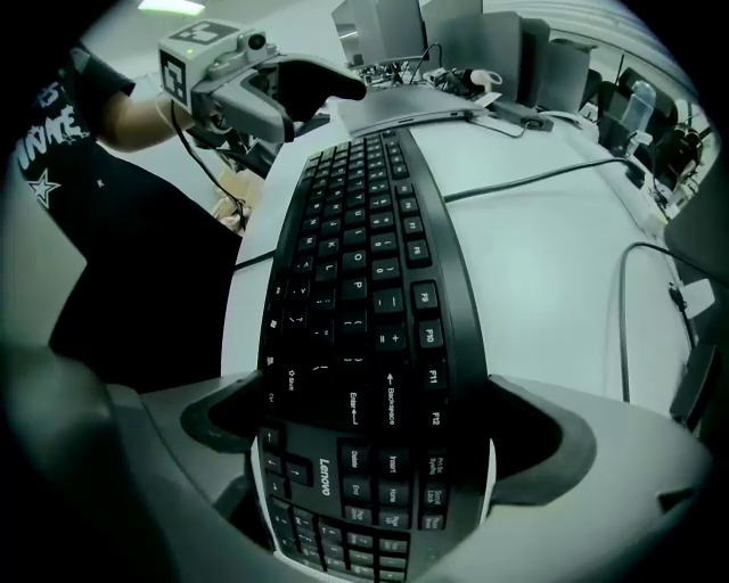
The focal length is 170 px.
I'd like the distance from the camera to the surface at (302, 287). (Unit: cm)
11.8 centimetres
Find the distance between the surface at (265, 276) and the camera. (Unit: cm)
15.8 centimetres
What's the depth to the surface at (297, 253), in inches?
5.0 inches
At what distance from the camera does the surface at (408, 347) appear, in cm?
9.6 centimetres
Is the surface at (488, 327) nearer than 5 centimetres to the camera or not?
No
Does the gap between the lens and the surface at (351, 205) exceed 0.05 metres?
Yes
